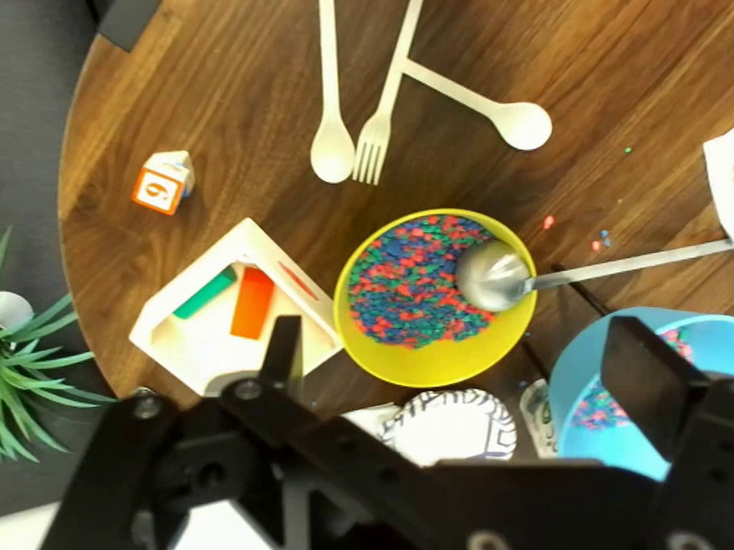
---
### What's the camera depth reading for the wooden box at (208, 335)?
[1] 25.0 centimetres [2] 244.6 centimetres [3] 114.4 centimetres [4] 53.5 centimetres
[4]

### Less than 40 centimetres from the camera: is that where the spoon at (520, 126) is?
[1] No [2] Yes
[1]

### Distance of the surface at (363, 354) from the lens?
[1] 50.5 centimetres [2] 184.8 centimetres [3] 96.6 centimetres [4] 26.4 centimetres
[1]

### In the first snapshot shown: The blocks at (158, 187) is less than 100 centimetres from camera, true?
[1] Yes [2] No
[1]

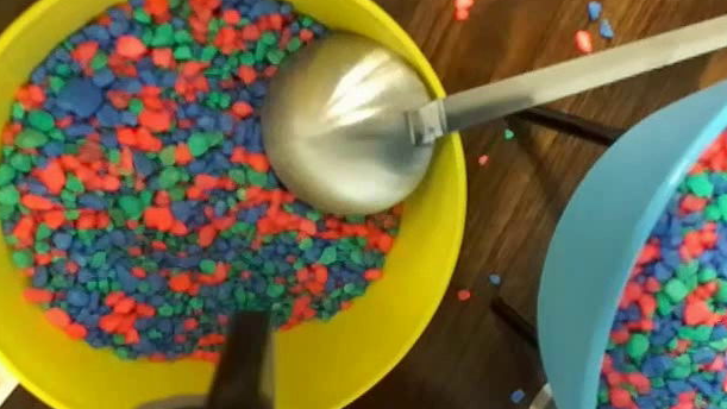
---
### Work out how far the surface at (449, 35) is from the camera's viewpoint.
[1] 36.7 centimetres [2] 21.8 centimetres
[1]

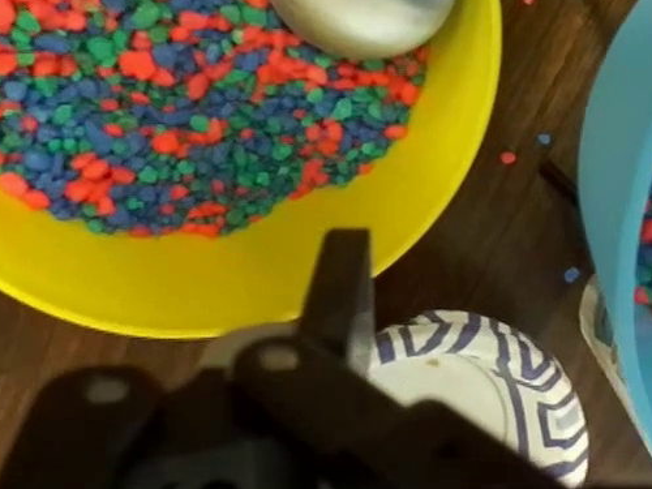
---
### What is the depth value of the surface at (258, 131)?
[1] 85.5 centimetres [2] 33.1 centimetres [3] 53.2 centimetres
[2]

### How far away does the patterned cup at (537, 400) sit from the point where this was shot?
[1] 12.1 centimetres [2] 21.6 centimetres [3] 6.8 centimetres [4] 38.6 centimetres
[4]

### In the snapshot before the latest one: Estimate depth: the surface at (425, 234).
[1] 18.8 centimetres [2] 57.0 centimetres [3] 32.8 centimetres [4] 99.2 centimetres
[3]

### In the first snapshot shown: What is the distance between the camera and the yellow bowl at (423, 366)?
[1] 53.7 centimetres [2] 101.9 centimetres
[1]

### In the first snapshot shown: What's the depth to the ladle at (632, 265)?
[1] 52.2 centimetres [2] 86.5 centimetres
[1]

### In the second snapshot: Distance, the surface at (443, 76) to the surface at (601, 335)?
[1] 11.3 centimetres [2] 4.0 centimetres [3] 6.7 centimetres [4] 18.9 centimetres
[4]

